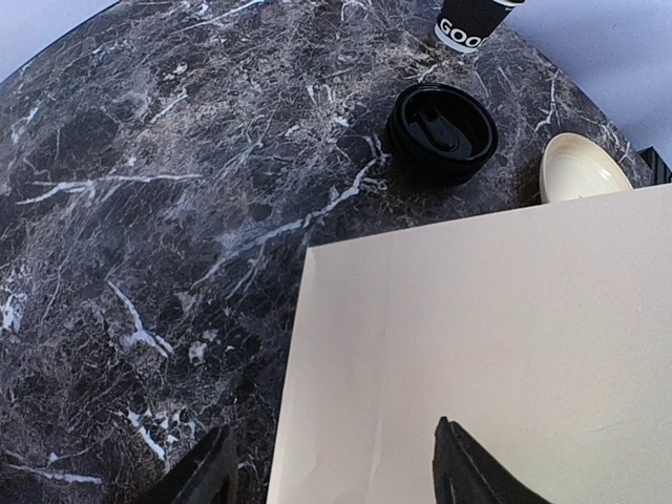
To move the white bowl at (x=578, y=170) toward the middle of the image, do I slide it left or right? left
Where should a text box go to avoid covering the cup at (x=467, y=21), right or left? left
